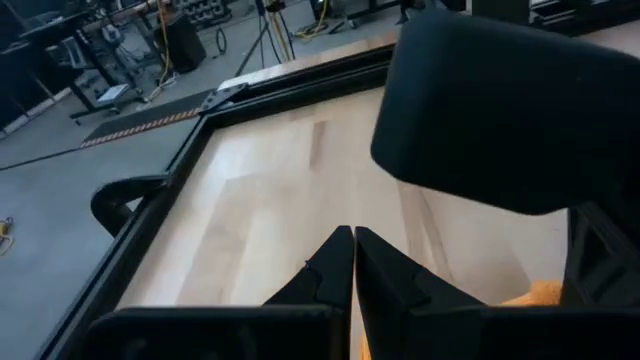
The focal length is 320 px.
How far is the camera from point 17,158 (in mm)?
3298

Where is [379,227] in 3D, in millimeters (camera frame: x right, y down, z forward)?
(41, 32, 235)

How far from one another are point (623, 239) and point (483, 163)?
4.5 cm

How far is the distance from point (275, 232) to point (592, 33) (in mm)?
402

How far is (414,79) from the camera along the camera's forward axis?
6.2cm

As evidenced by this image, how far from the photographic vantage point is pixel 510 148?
0.197 feet

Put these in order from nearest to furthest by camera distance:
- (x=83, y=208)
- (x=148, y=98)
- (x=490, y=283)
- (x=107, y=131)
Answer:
(x=490, y=283) → (x=83, y=208) → (x=107, y=131) → (x=148, y=98)

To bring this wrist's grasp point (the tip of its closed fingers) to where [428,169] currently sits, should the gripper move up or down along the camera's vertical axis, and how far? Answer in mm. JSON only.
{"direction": "up", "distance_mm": 22}

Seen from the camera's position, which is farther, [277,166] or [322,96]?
[322,96]

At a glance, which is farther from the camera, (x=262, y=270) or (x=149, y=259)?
(x=149, y=259)

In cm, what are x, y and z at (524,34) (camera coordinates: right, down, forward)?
(3.6, -2.6, 5.7)

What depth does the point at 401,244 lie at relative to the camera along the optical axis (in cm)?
21.9

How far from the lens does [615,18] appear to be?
34.8 centimetres

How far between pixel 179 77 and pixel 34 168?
1.721m

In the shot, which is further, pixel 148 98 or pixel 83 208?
pixel 148 98

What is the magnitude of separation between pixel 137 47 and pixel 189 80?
41.89 inches

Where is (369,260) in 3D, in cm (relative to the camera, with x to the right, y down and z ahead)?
(1.2, 1.9, 8.0)

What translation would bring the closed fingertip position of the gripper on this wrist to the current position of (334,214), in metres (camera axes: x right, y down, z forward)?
(-0.001, 0.006, 0.149)

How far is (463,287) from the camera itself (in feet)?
0.604

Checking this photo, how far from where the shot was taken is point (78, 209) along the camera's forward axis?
223.3cm

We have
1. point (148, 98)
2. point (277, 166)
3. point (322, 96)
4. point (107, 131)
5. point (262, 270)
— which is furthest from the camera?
point (148, 98)

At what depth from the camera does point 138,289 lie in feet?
0.851

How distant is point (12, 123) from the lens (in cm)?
376.5

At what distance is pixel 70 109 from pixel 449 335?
5.208 m

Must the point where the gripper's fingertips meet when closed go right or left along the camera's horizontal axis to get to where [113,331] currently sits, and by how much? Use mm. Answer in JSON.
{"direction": "left", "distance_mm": 33}

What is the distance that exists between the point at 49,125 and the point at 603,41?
16.318 feet

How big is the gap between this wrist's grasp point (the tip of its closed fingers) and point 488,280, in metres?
0.117
